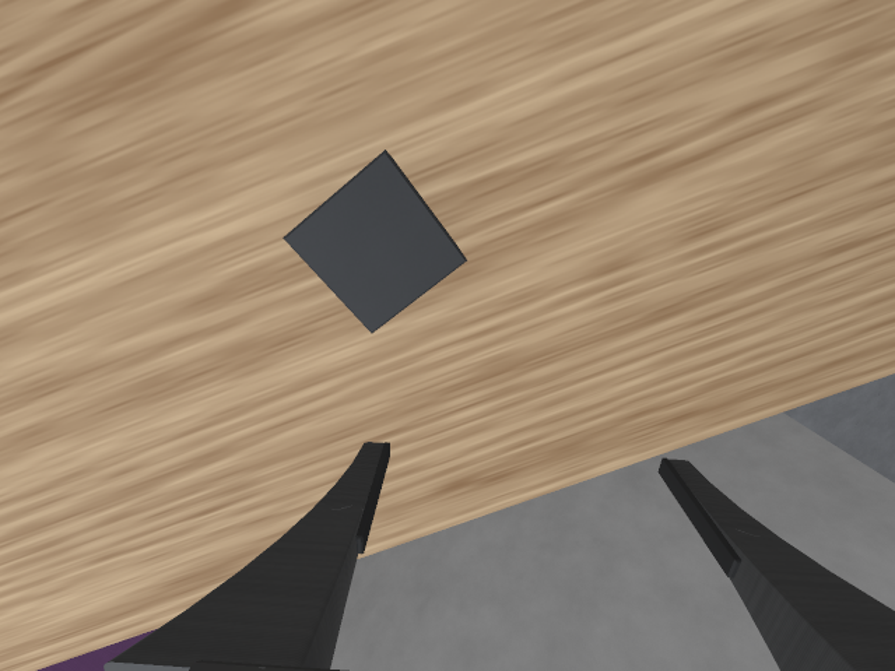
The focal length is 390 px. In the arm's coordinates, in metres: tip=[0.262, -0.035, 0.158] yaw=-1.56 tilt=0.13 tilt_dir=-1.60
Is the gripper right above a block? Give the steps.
Block: pixel (376, 243)
Spot straight below the gripper: (471, 327)
Offset right in the picture ≈ -0.040 m
Offset up in the picture ≈ 0.043 m
Picture right, in the arm's axes = (cos(yaw), sin(yaw)) = (cos(-1.56), sin(-1.56)) = (0.011, -1.000)
Picture up, in the arm's axes = (-sin(yaw), cos(yaw)) = (1.000, 0.011)
Move = offset right × picture right + offset up × picture up = -0.040 × (0.011, -1.000) + 0.043 × (1.000, 0.011) = (0.043, 0.040) m
Target = tip + move = (0.262, -0.035) + (0.043, 0.040) = (0.305, 0.005) m
Length of the move = √(0.043² + 0.040²) = 0.059 m
Lined up (within 0.02 m)? 0.059 ≥ 0.02, so no
